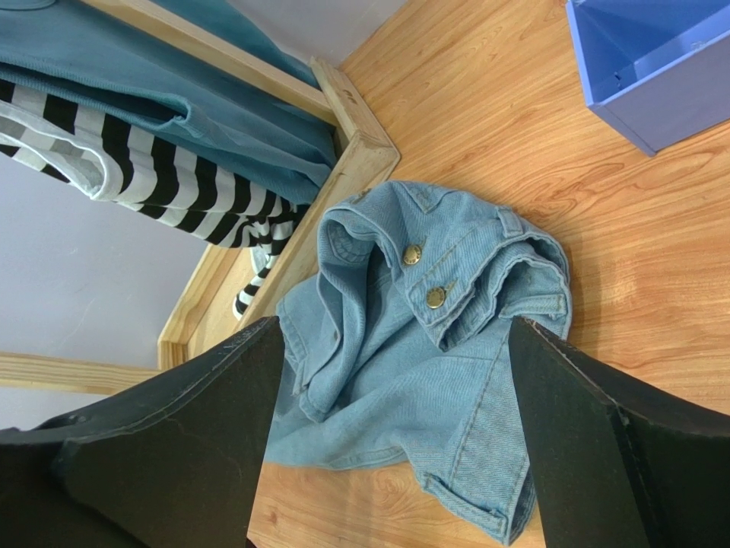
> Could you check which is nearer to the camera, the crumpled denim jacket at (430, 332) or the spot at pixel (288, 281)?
the crumpled denim jacket at (430, 332)
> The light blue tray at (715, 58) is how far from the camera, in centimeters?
22 centimeters
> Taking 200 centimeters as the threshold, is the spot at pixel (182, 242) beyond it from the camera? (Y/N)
N
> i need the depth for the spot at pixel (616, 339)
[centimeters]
28 centimeters
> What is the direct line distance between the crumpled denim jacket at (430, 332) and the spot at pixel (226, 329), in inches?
19 inches
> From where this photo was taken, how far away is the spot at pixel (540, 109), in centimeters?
37 centimeters
